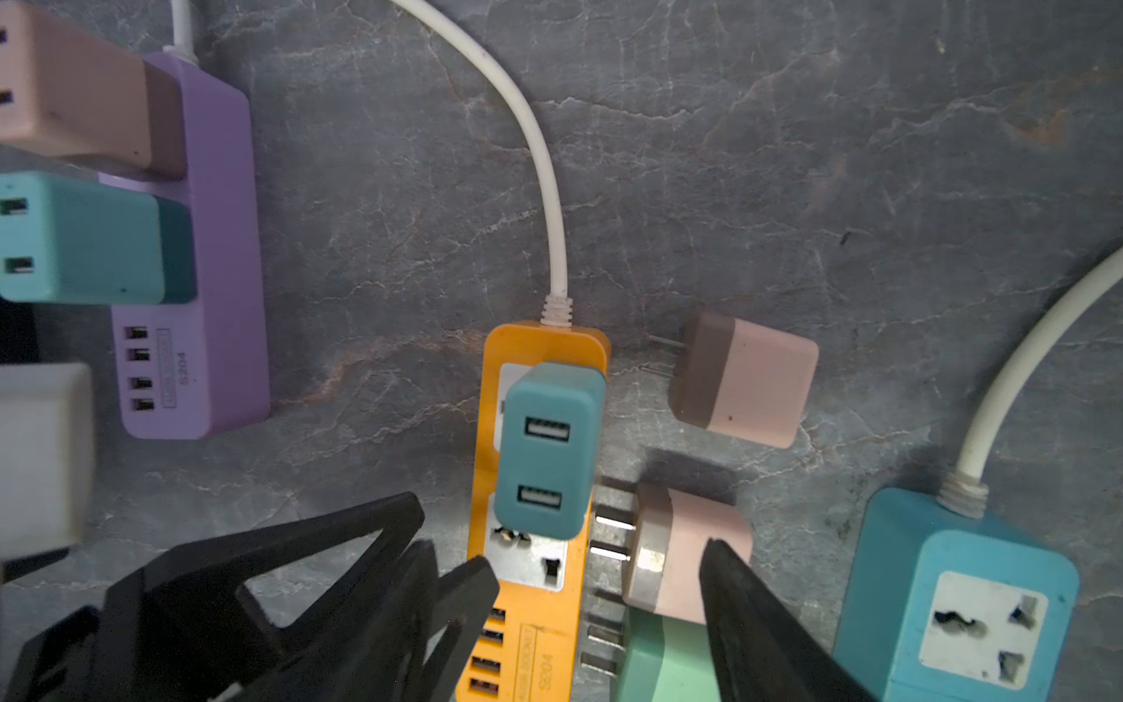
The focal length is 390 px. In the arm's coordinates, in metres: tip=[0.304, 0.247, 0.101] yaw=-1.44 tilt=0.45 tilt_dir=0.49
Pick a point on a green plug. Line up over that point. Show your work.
Green plug: pixel (662, 663)
Where the gripper would land: (570, 533)
Error right in the picture ~ 0.030 m
Error up in the picture ~ -0.074 m
Picture right, in the arm's axes = (cos(yaw), sin(yaw)) = (cos(-1.44), sin(-1.44)) = (0.130, -0.991)
Picture up, in the arm's axes = (-sin(yaw), cos(yaw)) = (0.991, 0.130)
Move = error right * picture right + error up * picture up = 0.030 * (0.130, -0.991) + (-0.074) * (0.991, 0.130) = (-0.069, -0.039) m
Target = tip + move = (0.304, 0.247) + (-0.069, -0.039) = (0.235, 0.208) m
Distance to move = sqrt((-0.069)**2 + (-0.039)**2) = 0.079 m
Lined up before moving (within 0.02 m)? 0.079 >= 0.02, so no
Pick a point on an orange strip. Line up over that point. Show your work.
Orange strip: pixel (550, 344)
Where the gripper would land: (570, 533)
Error right in the picture ~ -0.014 m
Error up in the picture ~ 0.045 m
Picture right, in the arm's axes = (cos(yaw), sin(yaw)) = (cos(-1.44), sin(-1.44)) = (0.130, -0.991)
Picture up, in the arm's axes = (-sin(yaw), cos(yaw)) = (0.991, 0.130)
Move = error right * picture right + error up * picture up = -0.014 * (0.130, -0.991) + 0.045 * (0.991, 0.130) = (0.043, 0.020) m
Target = tip + move = (0.304, 0.247) + (0.043, 0.020) = (0.347, 0.267) m
Distance to move = sqrt(0.043**2 + 0.020**2) = 0.047 m
Lined up before moving (within 0.02 m)? 0.047 >= 0.02, so no
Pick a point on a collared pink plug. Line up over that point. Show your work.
Collared pink plug: pixel (692, 534)
Where the gripper would land: (570, 533)
Error right in the picture ~ 0.040 m
Error up in the picture ~ -0.023 m
Picture right, in the arm's axes = (cos(yaw), sin(yaw)) = (cos(-1.44), sin(-1.44)) = (0.130, -0.991)
Picture up, in the arm's axes = (-sin(yaw), cos(yaw)) = (0.991, 0.130)
Move = error right * picture right + error up * picture up = 0.040 * (0.130, -0.991) + (-0.023) * (0.991, 0.130) = (-0.018, -0.043) m
Target = tip + move = (0.304, 0.247) + (-0.018, -0.043) = (0.286, 0.204) m
Distance to move = sqrt((-0.018)**2 + (-0.043)**2) = 0.047 m
Lined up before moving (within 0.02 m)? 0.047 >= 0.02, so no
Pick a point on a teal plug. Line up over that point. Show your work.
Teal plug: pixel (544, 449)
Where the gripper would land: (570, 533)
Error right in the picture ~ -0.007 m
Error up in the picture ~ 0.021 m
Picture right, in the arm's axes = (cos(yaw), sin(yaw)) = (cos(-1.44), sin(-1.44)) = (0.130, -0.991)
Picture up, in the arm's axes = (-sin(yaw), cos(yaw)) = (0.991, 0.130)
Move = error right * picture right + error up * picture up = -0.007 * (0.130, -0.991) + 0.021 * (0.991, 0.130) = (0.020, 0.010) m
Target = tip + move = (0.304, 0.247) + (0.020, 0.010) = (0.324, 0.257) m
Distance to move = sqrt(0.020**2 + 0.010**2) = 0.022 m
Lined up before moving (within 0.02 m)? 0.022 >= 0.02, so no
